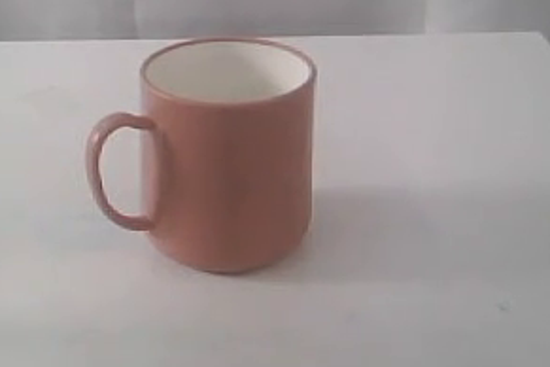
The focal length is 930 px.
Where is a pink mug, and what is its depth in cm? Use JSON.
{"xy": [227, 123], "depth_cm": 40.7}
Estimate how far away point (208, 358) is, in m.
0.400
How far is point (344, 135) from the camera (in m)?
0.576
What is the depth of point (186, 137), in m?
0.417
